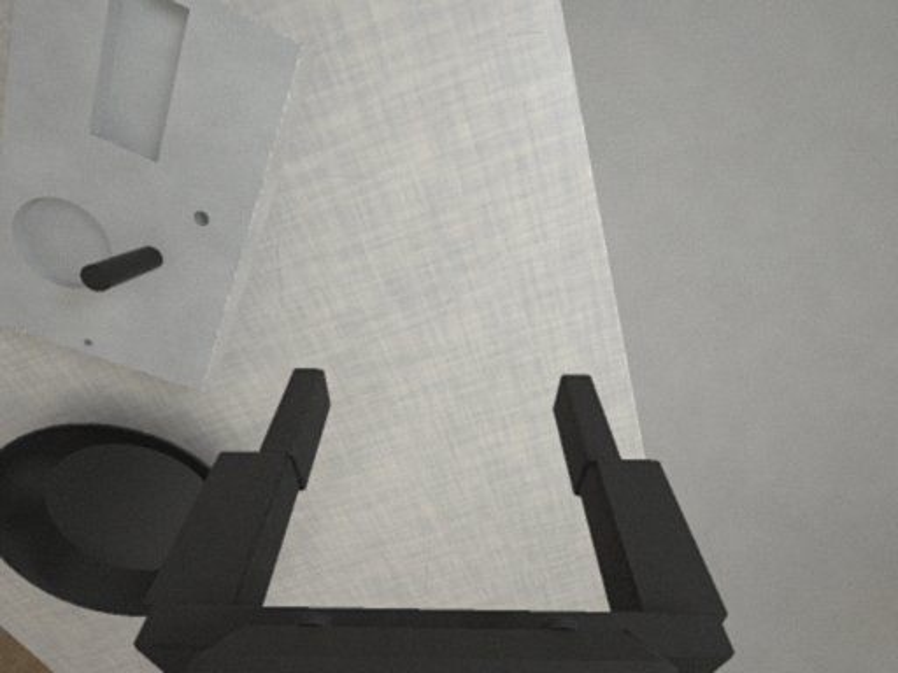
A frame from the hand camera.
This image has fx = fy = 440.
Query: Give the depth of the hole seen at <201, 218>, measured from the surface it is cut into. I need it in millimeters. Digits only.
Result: 7
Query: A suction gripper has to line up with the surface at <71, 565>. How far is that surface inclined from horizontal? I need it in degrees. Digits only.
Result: 30
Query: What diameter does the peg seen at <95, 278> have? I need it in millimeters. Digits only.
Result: 12
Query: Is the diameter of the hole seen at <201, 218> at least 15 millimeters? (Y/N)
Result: N.
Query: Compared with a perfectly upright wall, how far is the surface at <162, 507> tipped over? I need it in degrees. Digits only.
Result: 90
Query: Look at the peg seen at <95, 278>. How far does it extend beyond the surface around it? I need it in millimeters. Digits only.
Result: 41
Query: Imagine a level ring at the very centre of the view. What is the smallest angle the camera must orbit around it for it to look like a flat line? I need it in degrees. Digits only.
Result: 67
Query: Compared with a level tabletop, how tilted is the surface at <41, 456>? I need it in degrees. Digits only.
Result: 30
